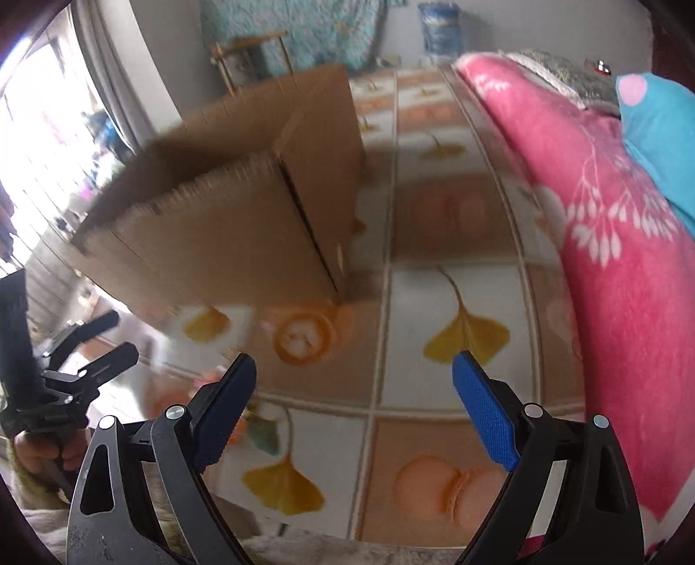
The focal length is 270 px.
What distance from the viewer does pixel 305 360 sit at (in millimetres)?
161

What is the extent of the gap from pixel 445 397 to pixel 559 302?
0.100 m

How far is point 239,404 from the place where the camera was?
0.294 ft

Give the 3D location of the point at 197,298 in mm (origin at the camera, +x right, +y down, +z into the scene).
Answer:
(-123, 12, 194)

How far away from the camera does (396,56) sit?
1276 millimetres

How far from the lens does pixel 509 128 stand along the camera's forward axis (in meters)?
0.275

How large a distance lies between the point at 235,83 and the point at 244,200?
5.894 feet

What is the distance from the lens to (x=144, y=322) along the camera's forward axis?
215 mm

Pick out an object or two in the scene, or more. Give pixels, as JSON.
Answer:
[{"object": "bed", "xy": [452, 383]}]

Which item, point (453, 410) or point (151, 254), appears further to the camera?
point (151, 254)

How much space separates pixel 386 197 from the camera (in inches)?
8.92

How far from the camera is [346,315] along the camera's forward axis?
173 mm

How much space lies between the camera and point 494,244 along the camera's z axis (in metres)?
0.167

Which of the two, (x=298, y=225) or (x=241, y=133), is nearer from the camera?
(x=298, y=225)

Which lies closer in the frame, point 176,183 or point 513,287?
point 513,287

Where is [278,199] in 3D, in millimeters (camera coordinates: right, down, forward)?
(-28, -34, 104)

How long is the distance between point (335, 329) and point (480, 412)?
4.18 inches

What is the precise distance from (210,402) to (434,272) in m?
0.150
